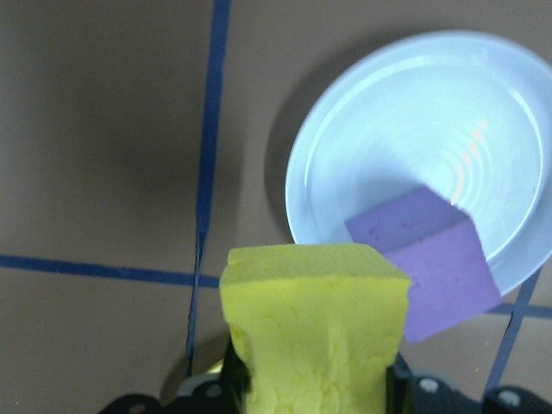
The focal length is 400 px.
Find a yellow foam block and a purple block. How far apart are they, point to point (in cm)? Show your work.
Yellow foam block: pixel (315, 328), depth ≈ 12.5 cm
Purple block: pixel (427, 259), depth ≈ 21.5 cm
Difference in the image plane ≈ 6.9 cm
Depth difference = 21.5 − 12.5 = 9.0 cm
Straight-line distance = √(difference in the image plane² + depth difference²) = √(6.9² + 9.0²) = 11.3 cm
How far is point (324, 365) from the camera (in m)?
0.126
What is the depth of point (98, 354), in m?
0.300
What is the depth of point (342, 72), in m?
0.242
